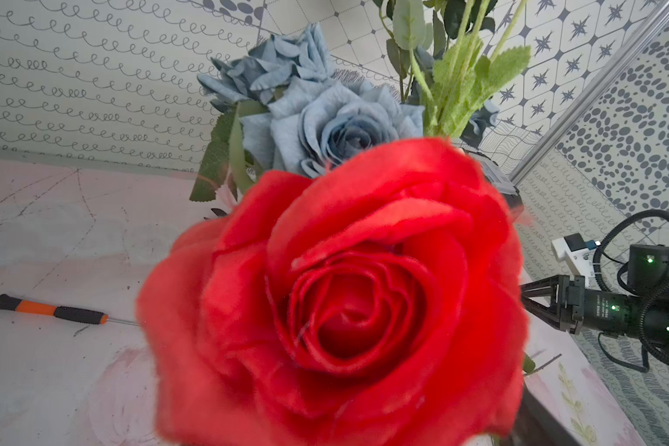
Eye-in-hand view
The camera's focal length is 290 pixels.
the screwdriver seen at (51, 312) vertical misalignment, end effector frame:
Down by 14.2 cm.
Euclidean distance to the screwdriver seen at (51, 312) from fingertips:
42.8 cm.
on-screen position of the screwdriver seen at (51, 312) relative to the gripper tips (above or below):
Above.
